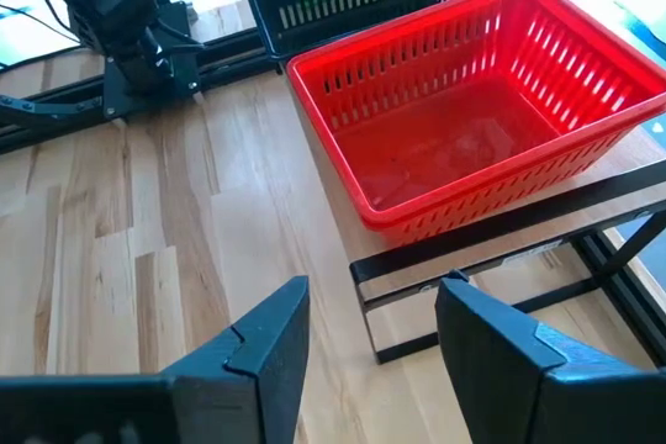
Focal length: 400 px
Operator: Relative to the red basket @ column 471, row 100, is the camera's pointing error a rightward one?
1. no
2. yes
Robot: 1.
Operator: Compared with the spot now at the image centre, does the red basket @ column 471, row 100 slip out of the picture earlier or later when the camera turns left?
1. later
2. earlier
Robot: 2.
